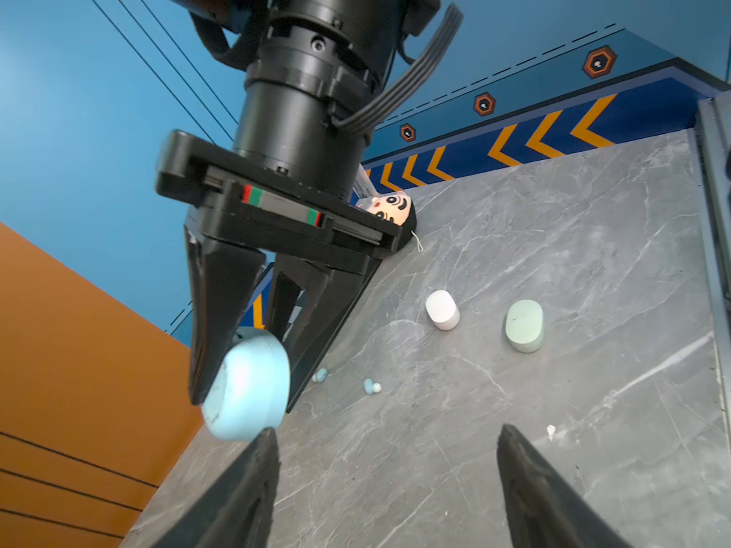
In this picture, the mint green oval case at (523, 325) is left of the gripper or right?
right
What distance along the pointing axis separates the jaws from the mint green oval case at (523, 325) (mm)? A rough figure will do.
230
gripper pushed 200 millimeters where it points... still short of the white oval case at (442, 309)?
yes
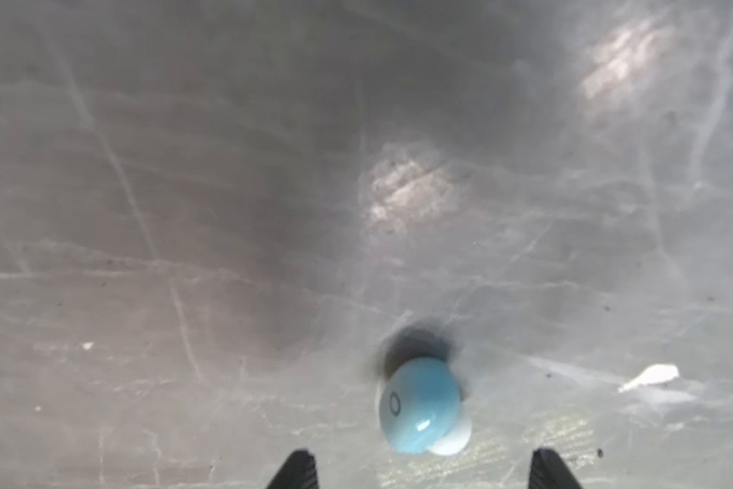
What distance along the pointing axis separates the jaws from the pale blue earbud at (418, 406) (mm)? A rough figure will do.
10
